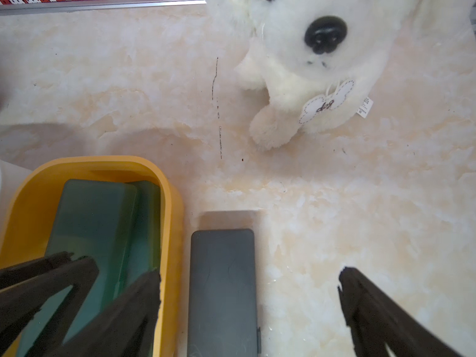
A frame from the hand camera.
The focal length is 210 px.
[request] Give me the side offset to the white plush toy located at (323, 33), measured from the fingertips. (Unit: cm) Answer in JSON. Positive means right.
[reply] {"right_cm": 3.7}
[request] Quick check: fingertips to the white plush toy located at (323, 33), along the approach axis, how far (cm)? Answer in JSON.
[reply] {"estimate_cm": 5.9}
